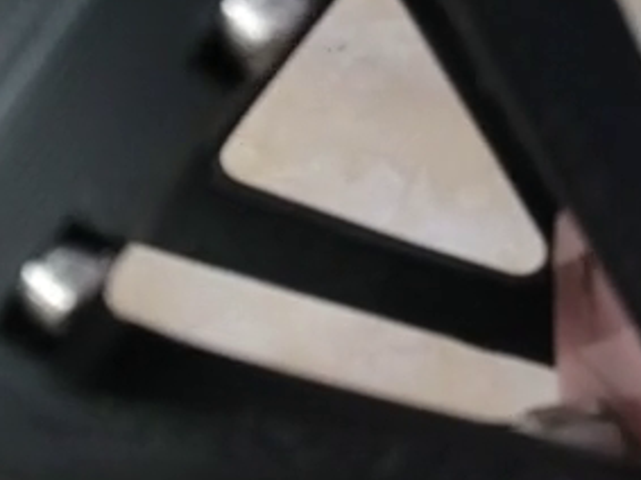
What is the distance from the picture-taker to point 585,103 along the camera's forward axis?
7.4 centimetres

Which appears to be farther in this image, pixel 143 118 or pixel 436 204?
pixel 436 204

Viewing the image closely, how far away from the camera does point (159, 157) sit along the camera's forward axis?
7.0 cm

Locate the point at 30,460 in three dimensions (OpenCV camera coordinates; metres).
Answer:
(-0.019, 0.015, 0.075)

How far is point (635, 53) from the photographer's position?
0.242 feet

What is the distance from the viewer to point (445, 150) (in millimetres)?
343

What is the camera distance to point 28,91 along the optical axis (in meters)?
0.065

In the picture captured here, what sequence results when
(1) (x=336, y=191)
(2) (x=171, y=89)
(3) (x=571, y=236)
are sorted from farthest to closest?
(1) (x=336, y=191) → (3) (x=571, y=236) → (2) (x=171, y=89)

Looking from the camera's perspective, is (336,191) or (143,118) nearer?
(143,118)

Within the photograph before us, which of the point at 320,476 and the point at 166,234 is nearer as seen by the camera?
the point at 320,476

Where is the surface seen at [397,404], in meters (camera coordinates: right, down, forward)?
(0.006, 0.012, 0.088)

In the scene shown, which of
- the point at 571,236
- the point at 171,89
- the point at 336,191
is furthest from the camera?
the point at 336,191

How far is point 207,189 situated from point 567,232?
0.048 metres

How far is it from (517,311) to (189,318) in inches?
7.44

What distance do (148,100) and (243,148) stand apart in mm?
286

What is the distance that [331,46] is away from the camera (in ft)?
1.197

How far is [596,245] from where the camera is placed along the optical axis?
0.261ft

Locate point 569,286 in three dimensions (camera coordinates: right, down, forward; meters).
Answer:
(0.030, 0.006, 0.138)

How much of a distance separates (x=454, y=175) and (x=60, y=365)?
0.272 metres

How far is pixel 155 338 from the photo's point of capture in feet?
0.278

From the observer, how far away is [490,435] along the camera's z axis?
8.7 cm

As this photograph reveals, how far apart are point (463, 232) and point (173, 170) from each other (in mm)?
264
